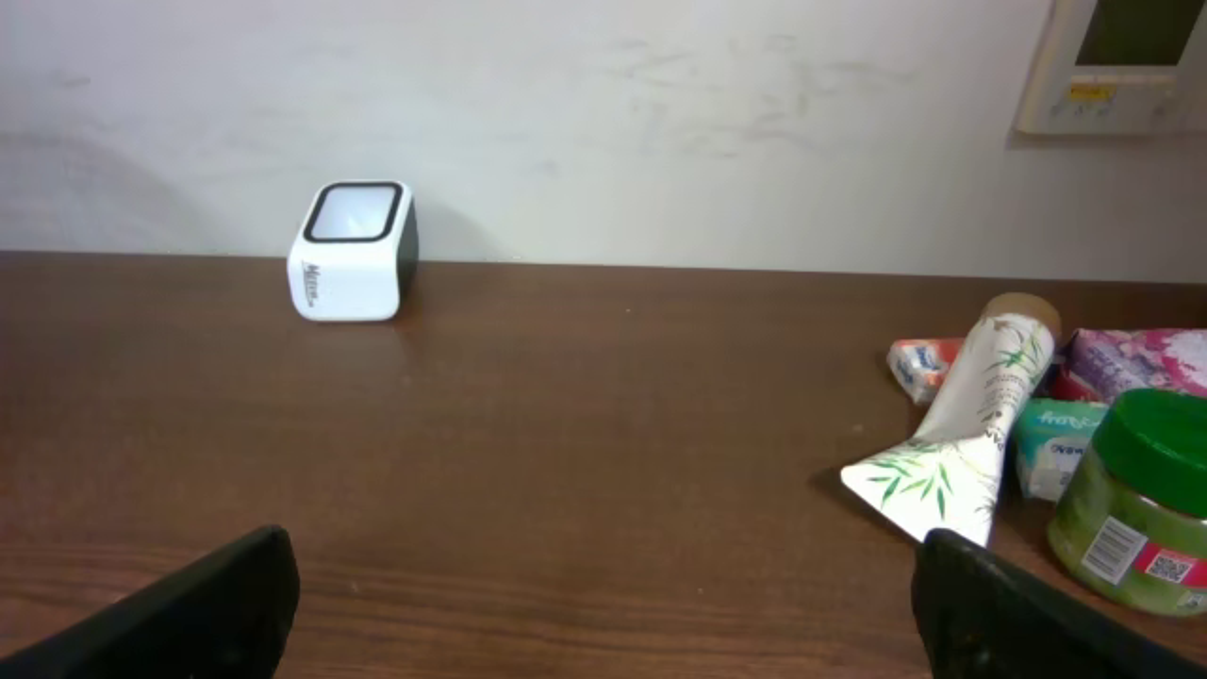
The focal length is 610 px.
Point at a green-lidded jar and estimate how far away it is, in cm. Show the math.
Location: (1136, 500)
Endpoints: (1126, 393), (1126, 604)
Apparent span = 604 - 393 = 211 px
Real span ≈ 9.6 cm
Distance = focal length * real span / apparent span = 610 * 9.6 / 211 = 27.8 cm
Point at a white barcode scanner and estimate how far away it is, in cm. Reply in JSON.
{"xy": [353, 253], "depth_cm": 50.4}
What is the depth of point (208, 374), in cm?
45.4
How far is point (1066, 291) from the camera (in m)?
0.594
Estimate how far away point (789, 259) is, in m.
0.626
